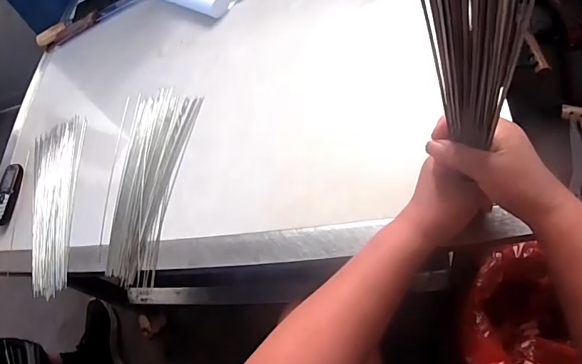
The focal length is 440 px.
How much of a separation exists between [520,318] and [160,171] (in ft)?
2.430

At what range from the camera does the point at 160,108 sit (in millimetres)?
640

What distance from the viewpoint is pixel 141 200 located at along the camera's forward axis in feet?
1.876

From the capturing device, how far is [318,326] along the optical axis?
0.338 meters

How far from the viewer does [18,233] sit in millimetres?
620

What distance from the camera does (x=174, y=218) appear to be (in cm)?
54.6

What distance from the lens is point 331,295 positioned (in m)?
0.356

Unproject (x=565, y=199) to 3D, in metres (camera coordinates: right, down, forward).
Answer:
(0.225, 0.014, 0.310)

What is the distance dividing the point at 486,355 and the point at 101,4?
101.5 centimetres

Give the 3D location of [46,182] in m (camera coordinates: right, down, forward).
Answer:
(-0.411, 0.000, 0.652)

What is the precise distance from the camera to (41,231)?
1.980 ft

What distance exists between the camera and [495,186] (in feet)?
1.097

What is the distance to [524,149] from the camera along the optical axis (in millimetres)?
326

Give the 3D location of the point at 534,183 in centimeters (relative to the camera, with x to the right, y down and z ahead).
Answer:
(19.7, 0.1, 31.8)
